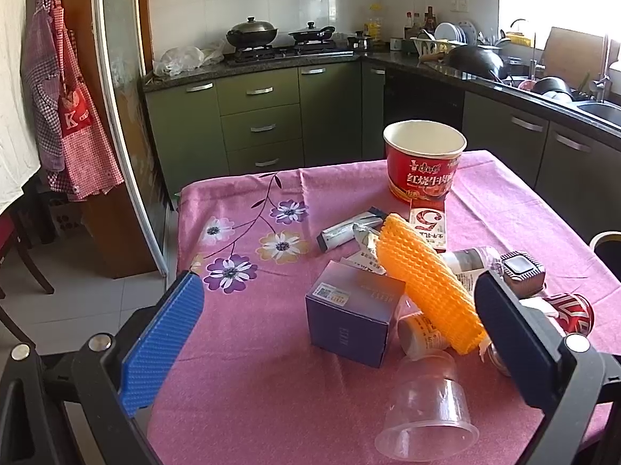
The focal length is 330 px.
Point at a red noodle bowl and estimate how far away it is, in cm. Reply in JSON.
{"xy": [424, 161], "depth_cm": 46.7}
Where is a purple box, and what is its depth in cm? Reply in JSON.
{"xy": [353, 319], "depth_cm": 25.5}
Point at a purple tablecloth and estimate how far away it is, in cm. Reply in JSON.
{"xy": [245, 447], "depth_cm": 20.1}
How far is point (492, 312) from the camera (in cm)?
9.1
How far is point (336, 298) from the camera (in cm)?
26.7
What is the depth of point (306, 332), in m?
0.320
